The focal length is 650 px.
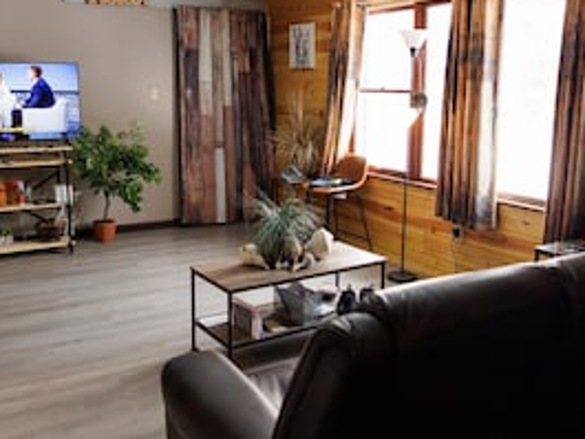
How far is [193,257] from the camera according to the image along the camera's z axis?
5.24 m

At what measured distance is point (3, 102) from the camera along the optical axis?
5075 millimetres

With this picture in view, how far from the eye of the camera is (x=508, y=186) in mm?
4189

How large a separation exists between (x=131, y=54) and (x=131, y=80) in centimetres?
24

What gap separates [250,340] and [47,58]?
3564mm

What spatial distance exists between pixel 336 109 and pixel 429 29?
39.6 inches

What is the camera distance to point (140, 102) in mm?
5921

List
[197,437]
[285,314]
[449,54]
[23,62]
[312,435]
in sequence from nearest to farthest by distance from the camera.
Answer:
1. [312,435]
2. [197,437]
3. [285,314]
4. [449,54]
5. [23,62]

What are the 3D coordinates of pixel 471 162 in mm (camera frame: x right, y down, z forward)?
(1144, -380, 4184)

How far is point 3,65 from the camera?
500cm

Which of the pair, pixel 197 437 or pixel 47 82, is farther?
pixel 47 82

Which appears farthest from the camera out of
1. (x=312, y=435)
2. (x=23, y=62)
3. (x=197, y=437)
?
(x=23, y=62)

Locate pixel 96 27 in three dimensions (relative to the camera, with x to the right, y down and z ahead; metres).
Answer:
(-1.75, -1.71, 5.58)

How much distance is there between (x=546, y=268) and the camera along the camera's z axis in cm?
164

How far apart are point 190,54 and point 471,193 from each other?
306 cm

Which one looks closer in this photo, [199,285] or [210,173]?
[199,285]

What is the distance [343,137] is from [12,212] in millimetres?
2876

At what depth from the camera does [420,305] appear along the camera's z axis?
1418 millimetres

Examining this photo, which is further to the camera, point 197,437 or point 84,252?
point 84,252

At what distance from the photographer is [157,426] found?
2.75m

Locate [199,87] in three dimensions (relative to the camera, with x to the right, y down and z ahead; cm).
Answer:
(-89, -127, 606)

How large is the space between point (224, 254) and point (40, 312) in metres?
1.65

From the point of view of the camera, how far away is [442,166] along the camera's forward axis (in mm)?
4381
